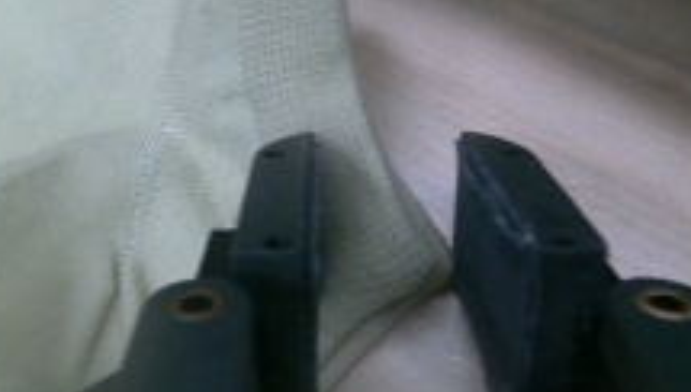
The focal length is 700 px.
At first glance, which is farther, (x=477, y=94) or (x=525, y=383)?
(x=477, y=94)

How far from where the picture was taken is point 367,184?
0.09m

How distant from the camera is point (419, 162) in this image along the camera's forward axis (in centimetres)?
12.0

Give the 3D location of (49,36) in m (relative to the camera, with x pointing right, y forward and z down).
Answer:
(-0.059, 0.136, -0.032)

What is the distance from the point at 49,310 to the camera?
10.2 cm

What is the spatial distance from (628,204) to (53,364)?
0.09 meters

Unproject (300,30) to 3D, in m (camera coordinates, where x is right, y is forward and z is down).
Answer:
(-0.007, 0.100, -0.024)

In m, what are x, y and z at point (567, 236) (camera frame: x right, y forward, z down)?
(0.022, 0.071, 0.004)

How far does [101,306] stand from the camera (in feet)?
0.34

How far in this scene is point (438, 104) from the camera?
124mm

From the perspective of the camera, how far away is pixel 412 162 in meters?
0.12

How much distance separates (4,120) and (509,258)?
97 mm

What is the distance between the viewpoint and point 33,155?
117 mm

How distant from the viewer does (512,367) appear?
0.247 ft

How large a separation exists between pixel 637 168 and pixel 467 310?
4.0 centimetres

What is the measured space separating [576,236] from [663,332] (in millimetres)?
12

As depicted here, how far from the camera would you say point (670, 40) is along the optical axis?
120mm

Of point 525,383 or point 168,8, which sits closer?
point 525,383

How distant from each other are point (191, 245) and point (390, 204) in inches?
1.16

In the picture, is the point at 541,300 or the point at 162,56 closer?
the point at 541,300

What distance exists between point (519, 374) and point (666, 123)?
6.1cm
